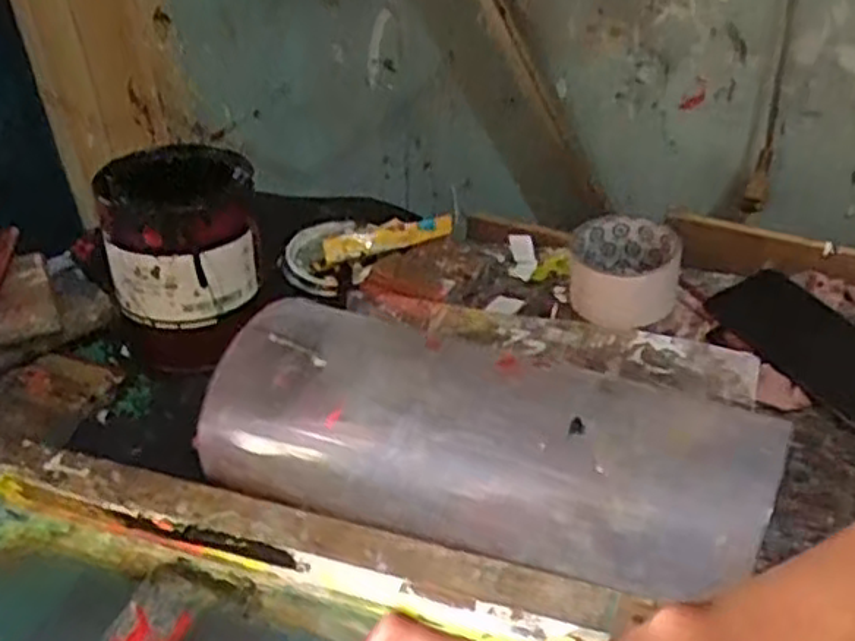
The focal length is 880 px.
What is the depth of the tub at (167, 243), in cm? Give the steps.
Opposite edges: (176, 143), (176, 369)
Physical size ≈ 17.0 cm
Size in pixels = 369 - 143 = 226 px
Depth = focal length × physical size / size in pixels = 880 × 17.0 / 226 = 66.2 cm
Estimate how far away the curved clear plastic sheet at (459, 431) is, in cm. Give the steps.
Opposite edges: (210, 377), (769, 526)
Physical size ≈ 31.9 cm
Size in pixels = √((769 - 210)² + (526 - 377)²) = 579 px
Depth = focal length × physical size / size in pixels = 880 × 31.9 / 579 = 48.5 cm
